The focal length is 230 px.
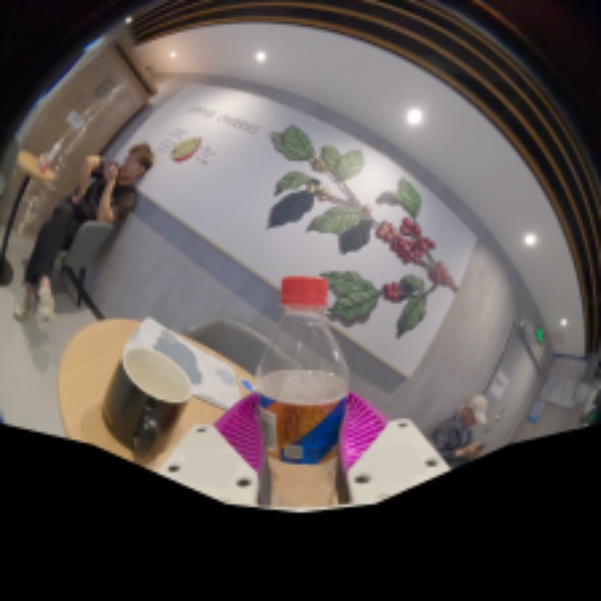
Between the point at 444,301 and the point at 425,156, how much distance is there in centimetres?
110.1

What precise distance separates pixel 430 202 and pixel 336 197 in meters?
0.718

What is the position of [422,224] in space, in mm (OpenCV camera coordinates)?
(831, -515, 1390)

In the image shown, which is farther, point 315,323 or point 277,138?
point 277,138

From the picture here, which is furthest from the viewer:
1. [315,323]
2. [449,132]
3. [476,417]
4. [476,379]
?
[476,379]

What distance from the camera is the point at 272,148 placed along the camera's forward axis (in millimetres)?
1342

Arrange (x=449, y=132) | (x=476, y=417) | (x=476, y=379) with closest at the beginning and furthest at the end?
(x=449, y=132) → (x=476, y=417) → (x=476, y=379)

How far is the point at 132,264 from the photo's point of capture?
1.313 meters

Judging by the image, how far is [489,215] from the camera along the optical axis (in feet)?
4.441

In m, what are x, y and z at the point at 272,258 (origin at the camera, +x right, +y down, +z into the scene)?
(-0.163, -0.234, 1.332)

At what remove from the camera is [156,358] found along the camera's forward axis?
205mm

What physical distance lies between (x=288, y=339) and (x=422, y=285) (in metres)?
1.485

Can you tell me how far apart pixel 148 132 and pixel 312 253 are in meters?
1.840

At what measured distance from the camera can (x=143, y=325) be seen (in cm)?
42.6

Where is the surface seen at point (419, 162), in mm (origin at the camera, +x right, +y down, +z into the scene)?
(938, -1080, 1433)

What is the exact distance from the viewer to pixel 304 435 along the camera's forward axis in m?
0.111

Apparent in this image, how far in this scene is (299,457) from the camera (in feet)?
0.365

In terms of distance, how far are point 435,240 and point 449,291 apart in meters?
0.365

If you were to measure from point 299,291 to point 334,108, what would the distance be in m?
1.980

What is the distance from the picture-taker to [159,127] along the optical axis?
1.293 m

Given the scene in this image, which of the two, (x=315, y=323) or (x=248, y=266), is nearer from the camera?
(x=315, y=323)

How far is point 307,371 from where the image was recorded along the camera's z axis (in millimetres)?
119

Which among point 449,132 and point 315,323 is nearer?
point 315,323
